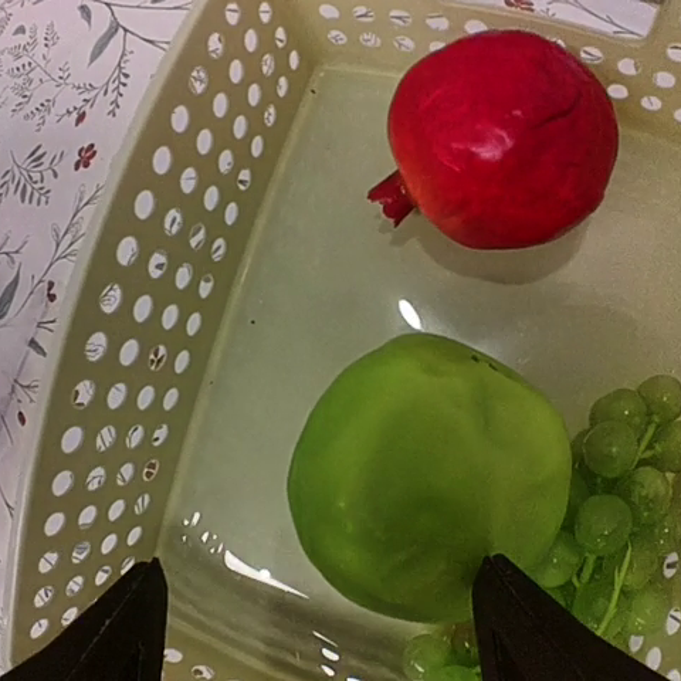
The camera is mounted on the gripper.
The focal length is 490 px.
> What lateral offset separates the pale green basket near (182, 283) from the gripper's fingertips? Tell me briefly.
That's 47 millimeters to the left.
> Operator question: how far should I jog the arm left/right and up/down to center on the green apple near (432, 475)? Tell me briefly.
Move 23 millimeters to the right and 20 millimeters up.
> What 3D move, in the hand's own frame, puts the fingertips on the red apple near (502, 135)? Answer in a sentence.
The gripper should go 47 millimeters to the right, 87 millimeters up and 57 millimeters forward.
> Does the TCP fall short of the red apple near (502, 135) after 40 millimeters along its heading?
yes
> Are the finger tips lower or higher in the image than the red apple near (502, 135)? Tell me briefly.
The finger tips are lower in the image.
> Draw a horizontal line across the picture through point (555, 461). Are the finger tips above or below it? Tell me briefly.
The finger tips appear below point (555, 461) in the picture.
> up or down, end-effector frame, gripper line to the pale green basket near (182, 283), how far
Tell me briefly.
Moving 35 millimeters up aligns it.
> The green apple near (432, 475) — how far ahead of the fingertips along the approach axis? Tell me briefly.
12 millimeters along the approach axis.
